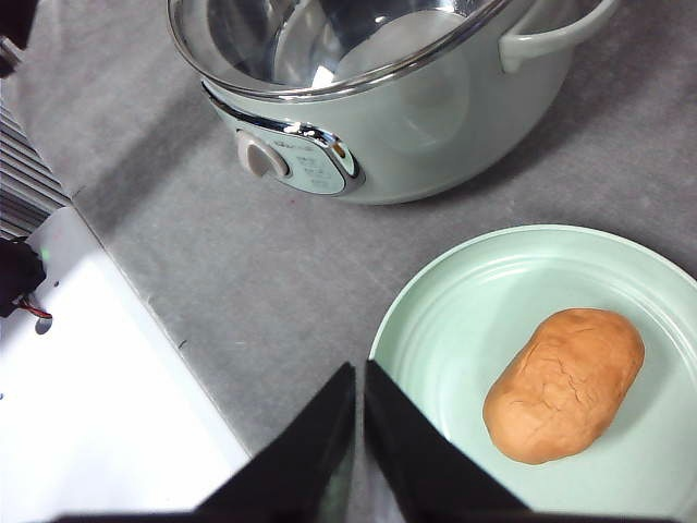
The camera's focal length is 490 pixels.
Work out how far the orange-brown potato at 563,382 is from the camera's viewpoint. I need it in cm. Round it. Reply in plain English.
Seen from the camera, the orange-brown potato at 563,382 lies at a depth of 23 cm.

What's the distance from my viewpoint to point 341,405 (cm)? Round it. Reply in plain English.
From the lens, point 341,405 is about 10 cm away.

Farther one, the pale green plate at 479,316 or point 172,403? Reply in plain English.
From the camera's viewpoint, the farther of the pale green plate at 479,316 and point 172,403 is point 172,403.

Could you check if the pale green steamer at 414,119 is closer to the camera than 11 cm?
Nope.

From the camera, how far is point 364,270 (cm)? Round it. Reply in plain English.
In camera coordinates, point 364,270 has a depth of 35 cm.

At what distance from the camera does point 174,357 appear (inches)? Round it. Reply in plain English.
Along the camera's viewing axis, point 174,357 is 15 in out.

